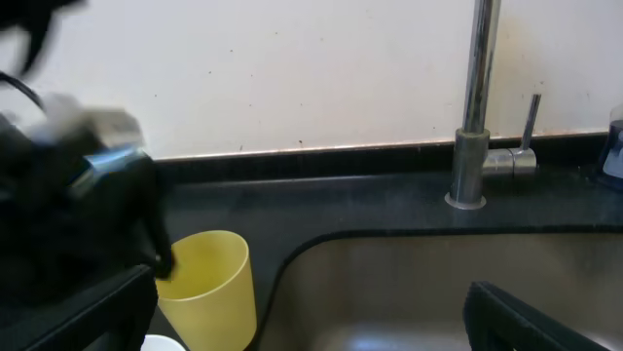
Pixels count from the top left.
Input: Give an estimate of the distance between the surface at <145, 275> and the tap seen at <478, 107>.
a. 25.7in
b. 14.4in
c. 8.1in
Output: b. 14.4in
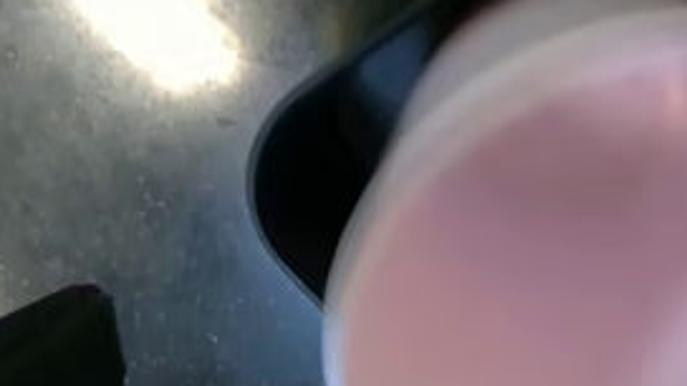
Input: Give an estimate of the distance between the surface at <279, 228> and the surface at <147, 253>.
a. 1.8in
b. 1.1in
Output: b. 1.1in
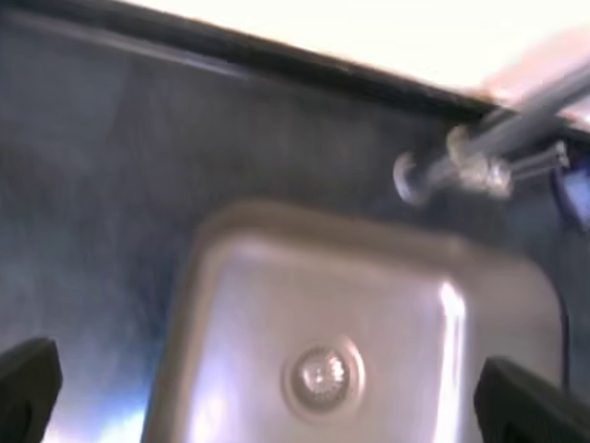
Input: Give an estimate of the distance between the round drain seen at <322, 375> and the surface at <402, 379>.
a. 3.3in
b. 1.4in
c. 2.2in
d. 5.0in
Output: a. 3.3in
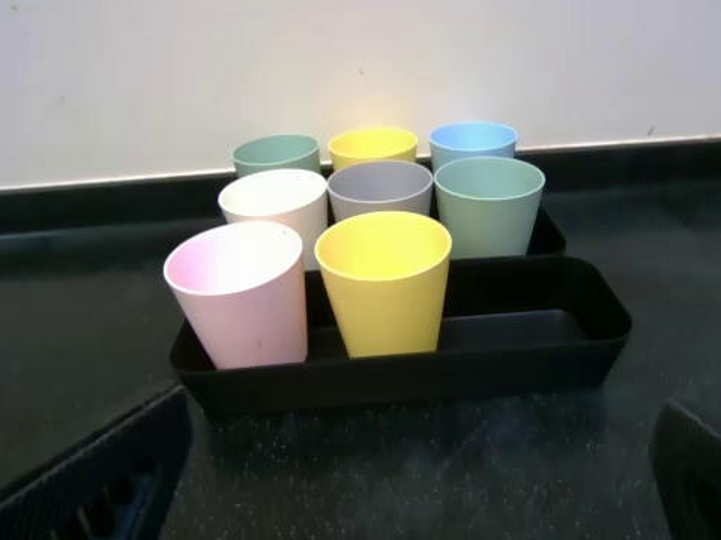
Input: Give an estimate of the distance between the black tray seen at <526, 360> and the surface at <398, 297>.
a. 3.1in
b. 2.2in
c. 6.3in
d. 4.4in
Output: a. 3.1in
